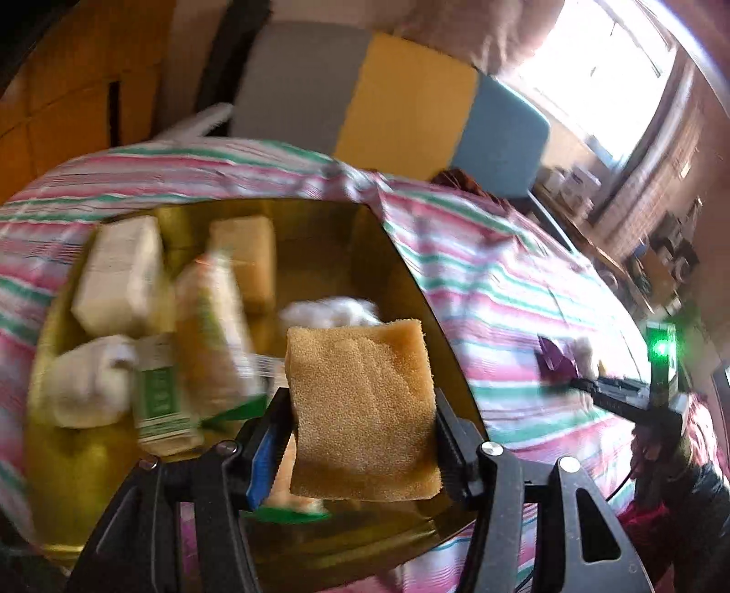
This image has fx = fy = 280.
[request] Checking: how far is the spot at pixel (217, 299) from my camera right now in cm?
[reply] 14.3cm
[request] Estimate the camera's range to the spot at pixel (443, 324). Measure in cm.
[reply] 26.8cm
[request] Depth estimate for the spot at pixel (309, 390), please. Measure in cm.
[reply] 9.4cm
